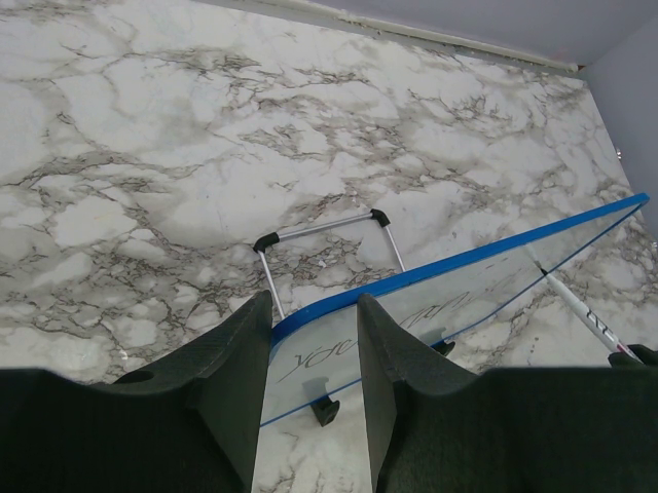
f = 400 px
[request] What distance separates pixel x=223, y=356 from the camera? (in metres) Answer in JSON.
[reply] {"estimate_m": 0.09}
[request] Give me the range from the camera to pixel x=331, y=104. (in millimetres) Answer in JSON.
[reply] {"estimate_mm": 468}
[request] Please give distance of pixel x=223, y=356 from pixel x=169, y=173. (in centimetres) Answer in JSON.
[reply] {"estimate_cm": 31}
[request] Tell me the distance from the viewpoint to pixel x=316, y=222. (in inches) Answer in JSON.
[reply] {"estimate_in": 16}
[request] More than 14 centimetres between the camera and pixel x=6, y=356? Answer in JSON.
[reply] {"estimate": true}
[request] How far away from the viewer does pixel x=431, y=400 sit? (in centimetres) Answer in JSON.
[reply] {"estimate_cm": 4}
